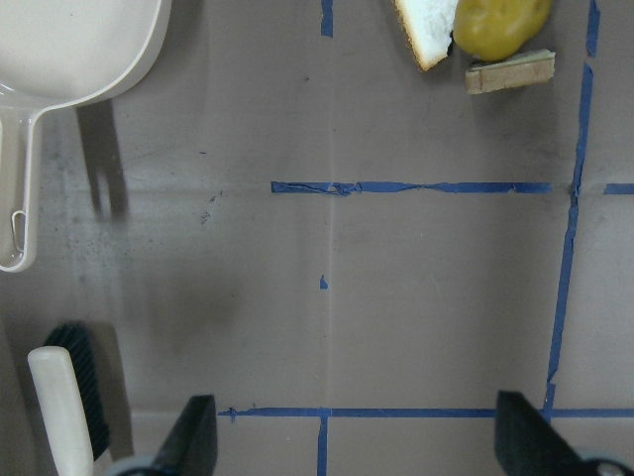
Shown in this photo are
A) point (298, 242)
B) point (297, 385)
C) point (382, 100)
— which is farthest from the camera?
point (297, 385)

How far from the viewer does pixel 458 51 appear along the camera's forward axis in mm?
413

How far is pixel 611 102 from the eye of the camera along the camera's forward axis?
42.1 cm

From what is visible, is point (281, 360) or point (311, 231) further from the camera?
point (281, 360)

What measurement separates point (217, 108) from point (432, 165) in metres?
0.207

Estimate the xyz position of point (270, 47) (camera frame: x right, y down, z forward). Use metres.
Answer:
(-0.043, -0.171, 0.414)

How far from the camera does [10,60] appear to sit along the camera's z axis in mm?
418

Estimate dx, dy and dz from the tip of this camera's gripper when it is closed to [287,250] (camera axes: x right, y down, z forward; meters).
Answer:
(-0.043, -0.046, 0.293)

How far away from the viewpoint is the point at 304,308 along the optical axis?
1.526 feet

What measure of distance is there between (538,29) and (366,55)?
0.465ft

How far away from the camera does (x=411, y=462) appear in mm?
502

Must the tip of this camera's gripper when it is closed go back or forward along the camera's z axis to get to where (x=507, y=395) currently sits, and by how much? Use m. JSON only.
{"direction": "back", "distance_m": 0.021}

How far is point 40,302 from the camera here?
468 millimetres

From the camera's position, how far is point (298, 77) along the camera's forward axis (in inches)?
16.50

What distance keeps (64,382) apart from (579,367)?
1.667 feet

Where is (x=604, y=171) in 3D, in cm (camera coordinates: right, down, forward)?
(27.0, -6.3, 43.3)

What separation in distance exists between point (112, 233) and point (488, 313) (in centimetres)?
38.3

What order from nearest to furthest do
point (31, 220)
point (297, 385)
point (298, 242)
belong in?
point (31, 220) → point (298, 242) → point (297, 385)

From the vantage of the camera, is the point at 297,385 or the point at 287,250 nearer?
the point at 287,250

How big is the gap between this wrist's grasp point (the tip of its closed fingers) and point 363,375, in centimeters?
33.3

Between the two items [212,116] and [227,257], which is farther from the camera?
[227,257]

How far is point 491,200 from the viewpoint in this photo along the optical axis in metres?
0.441

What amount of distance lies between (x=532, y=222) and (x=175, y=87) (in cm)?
35.9

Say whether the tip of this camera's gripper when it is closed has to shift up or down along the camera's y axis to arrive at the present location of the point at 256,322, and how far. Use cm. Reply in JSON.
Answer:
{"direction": "down", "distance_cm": 2.9}

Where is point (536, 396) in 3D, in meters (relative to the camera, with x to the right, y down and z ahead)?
(0.228, 0.166, 0.483)

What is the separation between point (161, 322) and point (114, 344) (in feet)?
0.187

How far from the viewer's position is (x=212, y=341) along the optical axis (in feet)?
1.556
